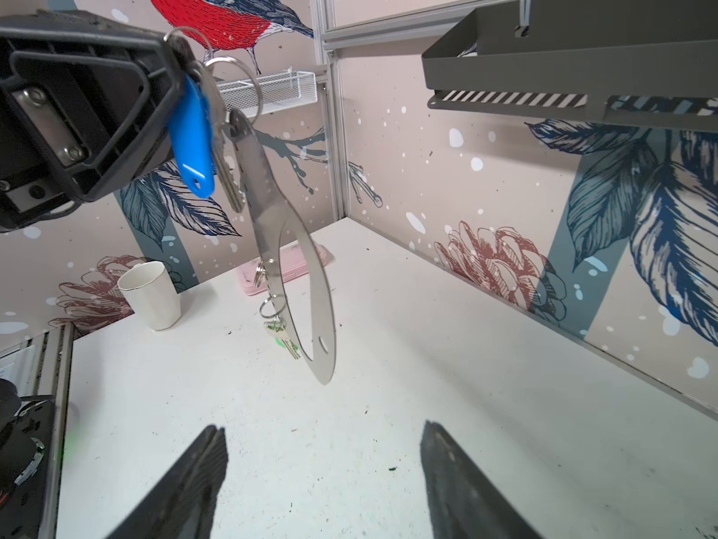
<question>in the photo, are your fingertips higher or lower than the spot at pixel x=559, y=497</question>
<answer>higher</answer>
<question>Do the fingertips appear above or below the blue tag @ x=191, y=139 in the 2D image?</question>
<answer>below</answer>
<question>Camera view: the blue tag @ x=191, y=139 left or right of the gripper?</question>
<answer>left</answer>
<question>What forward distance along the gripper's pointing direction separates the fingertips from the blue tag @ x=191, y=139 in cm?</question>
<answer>6.4</answer>
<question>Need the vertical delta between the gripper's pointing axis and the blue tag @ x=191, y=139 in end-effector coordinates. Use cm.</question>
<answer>up: 7.6</answer>
